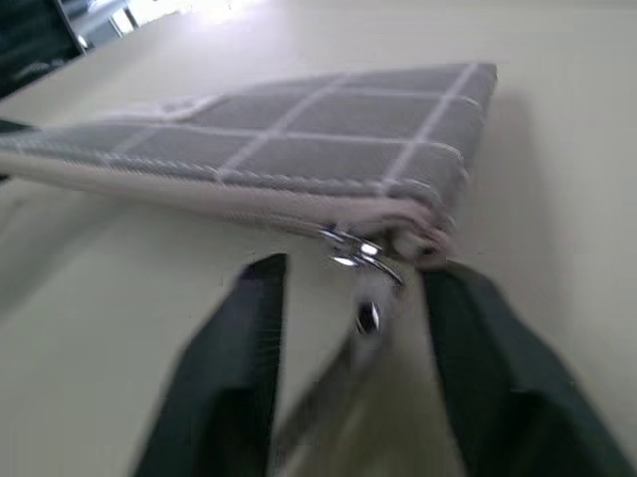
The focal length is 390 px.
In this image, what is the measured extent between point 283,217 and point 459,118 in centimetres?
6.3

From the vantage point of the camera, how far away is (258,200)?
0.09 meters

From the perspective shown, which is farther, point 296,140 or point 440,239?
point 296,140

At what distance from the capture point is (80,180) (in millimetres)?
127

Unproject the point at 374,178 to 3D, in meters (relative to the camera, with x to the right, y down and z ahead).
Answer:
(0.014, -0.013, 0.088)

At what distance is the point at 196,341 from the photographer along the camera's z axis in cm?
6.8

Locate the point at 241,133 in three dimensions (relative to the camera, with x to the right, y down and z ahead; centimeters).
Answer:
(-2.3, -3.3, 12.7)

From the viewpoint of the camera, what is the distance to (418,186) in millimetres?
83

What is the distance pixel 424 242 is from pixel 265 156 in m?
0.05

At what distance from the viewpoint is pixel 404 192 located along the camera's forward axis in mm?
82

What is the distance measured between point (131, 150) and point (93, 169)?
0.044ft

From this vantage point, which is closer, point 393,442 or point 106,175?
point 393,442

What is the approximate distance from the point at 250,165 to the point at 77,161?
0.07 m

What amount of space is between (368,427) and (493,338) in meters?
0.03

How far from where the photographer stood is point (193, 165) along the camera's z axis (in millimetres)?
109

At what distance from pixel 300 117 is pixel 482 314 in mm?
90

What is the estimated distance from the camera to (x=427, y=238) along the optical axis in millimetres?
80

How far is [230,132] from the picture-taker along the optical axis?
12.9 cm

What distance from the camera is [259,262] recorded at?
0.300ft

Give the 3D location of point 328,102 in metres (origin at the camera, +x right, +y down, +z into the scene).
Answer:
(0.006, -0.048, 0.141)

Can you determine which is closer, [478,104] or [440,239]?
[440,239]
